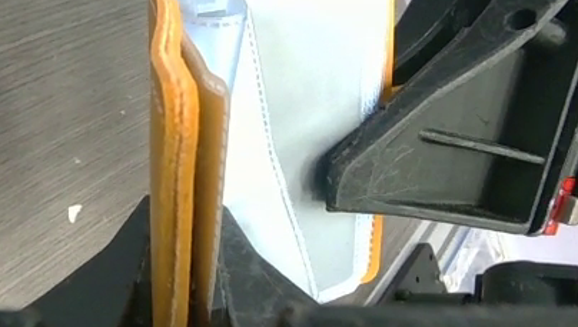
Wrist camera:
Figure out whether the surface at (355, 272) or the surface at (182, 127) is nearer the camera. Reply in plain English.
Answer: The surface at (182, 127).
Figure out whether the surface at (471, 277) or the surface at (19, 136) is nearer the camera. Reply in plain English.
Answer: The surface at (19, 136).
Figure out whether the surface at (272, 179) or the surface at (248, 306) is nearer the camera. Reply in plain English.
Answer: The surface at (248, 306).
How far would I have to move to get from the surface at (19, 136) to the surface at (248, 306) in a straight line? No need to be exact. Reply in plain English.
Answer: Best guess: 24 cm.
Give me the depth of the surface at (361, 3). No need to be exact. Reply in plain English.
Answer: The surface at (361, 3) sits about 16 cm away.
